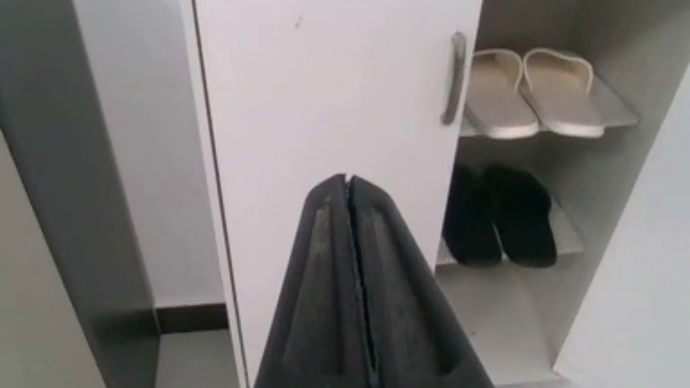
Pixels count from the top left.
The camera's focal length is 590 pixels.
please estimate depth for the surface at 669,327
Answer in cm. The depth of the surface at 669,327 is 77.1 cm.
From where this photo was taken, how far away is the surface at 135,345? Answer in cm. The estimated depth of the surface at 135,345 from the camera is 92.3 cm.
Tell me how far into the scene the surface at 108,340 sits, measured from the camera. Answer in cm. In camera coordinates, the surface at 108,340 has a depth of 78.1 cm.
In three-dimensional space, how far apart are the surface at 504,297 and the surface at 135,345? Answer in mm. The direct distance between the surface at 504,297 and the surface at 135,345 works out to 625 mm.
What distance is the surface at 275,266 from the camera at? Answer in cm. The distance from the camera to the surface at 275,266 is 69.7 cm.
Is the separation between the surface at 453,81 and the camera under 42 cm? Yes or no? No.
